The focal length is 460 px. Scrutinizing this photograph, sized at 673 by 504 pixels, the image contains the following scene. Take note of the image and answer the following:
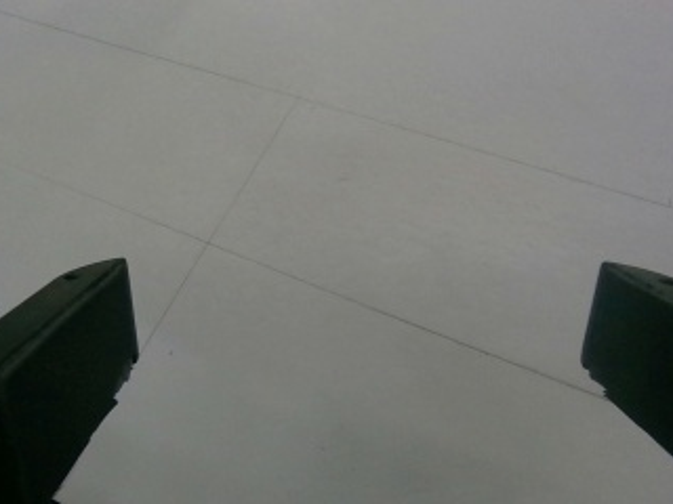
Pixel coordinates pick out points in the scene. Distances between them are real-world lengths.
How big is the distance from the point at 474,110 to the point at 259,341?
154mm

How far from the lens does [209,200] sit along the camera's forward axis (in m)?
0.209

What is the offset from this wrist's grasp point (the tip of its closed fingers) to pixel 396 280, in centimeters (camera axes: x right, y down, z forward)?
(2.1, 0.5, 7.8)

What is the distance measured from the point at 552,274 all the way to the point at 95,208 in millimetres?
204

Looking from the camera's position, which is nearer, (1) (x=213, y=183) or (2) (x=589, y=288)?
(2) (x=589, y=288)

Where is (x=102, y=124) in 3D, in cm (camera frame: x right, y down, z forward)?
(-12.2, -6.6, 23.1)

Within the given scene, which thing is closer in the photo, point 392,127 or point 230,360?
point 230,360

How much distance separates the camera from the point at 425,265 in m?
0.194

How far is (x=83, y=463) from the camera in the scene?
16.0cm

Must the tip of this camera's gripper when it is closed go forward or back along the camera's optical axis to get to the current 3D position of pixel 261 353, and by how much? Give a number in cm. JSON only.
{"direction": "forward", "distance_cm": 6.5}

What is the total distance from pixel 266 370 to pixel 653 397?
128 millimetres

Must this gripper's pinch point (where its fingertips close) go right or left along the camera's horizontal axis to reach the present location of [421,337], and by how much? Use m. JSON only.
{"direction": "right", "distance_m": 0.030}

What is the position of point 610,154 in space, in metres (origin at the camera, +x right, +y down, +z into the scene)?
(0.128, -0.046, 0.219)

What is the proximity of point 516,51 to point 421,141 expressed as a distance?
0.271 ft

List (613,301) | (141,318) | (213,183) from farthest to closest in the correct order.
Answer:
(213,183) → (141,318) → (613,301)

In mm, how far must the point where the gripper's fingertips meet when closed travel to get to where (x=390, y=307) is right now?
77

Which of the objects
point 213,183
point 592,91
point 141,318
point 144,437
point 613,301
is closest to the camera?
point 613,301

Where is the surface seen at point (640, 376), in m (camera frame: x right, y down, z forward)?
(0.051, 0.021, 0.079)

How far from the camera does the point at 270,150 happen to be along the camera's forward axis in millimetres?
222

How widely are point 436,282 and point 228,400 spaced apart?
9.5 cm

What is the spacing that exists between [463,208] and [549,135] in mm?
62

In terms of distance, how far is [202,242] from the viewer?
0.199 m

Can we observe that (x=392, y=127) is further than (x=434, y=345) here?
Yes

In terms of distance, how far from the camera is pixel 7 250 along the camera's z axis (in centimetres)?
19.8

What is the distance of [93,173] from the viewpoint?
0.712ft

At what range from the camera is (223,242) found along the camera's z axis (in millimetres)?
199

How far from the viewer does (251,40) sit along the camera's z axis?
10.11 inches
